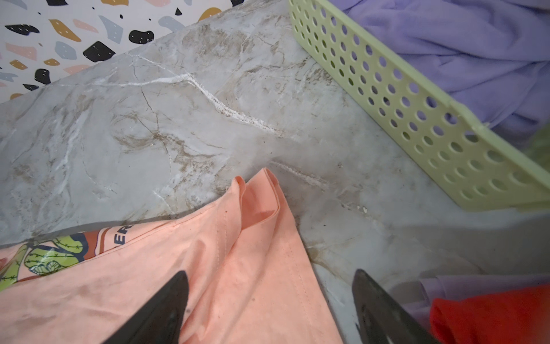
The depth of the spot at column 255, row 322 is 17.4 cm.
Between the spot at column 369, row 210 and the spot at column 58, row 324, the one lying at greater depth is the spot at column 58, row 324.
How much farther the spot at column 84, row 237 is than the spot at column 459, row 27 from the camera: 7.5 cm.
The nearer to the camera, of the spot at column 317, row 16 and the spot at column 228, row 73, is the spot at column 317, row 16.
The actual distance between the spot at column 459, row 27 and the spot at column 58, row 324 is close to 47.3 cm.
